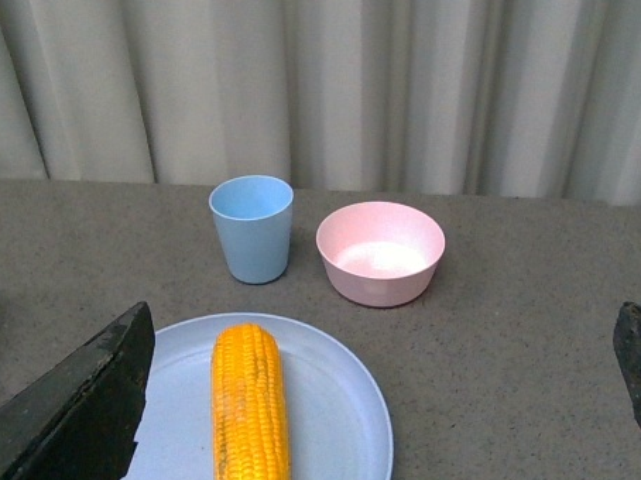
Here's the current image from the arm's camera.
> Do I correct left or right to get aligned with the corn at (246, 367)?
Pretty sure it's left.
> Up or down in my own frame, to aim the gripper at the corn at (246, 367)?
It's down in the gripper's frame.
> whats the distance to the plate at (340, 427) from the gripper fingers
32.1 cm from the fingertips.
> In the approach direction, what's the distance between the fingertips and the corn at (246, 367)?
Something like 19.0 cm.
